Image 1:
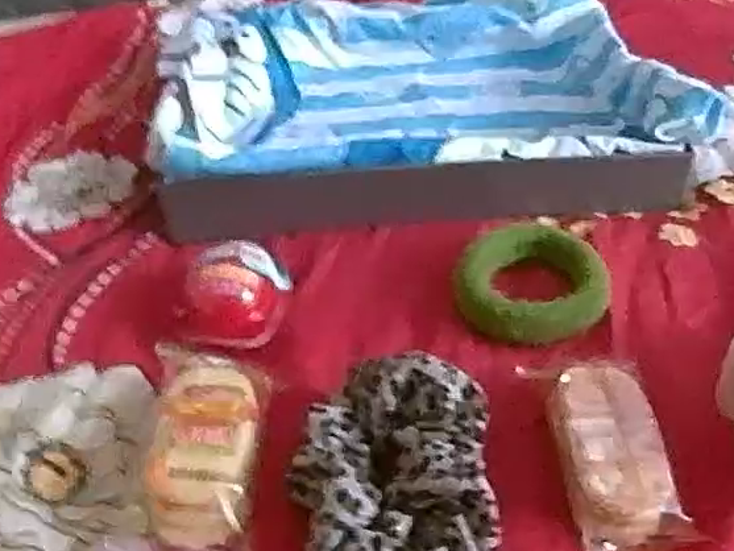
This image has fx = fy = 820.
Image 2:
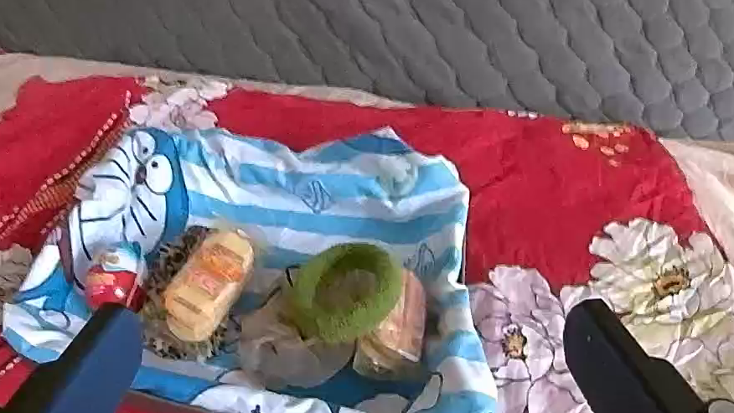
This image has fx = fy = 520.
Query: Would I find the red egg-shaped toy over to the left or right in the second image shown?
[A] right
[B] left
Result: B
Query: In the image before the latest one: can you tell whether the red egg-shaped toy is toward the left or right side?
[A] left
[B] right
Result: A
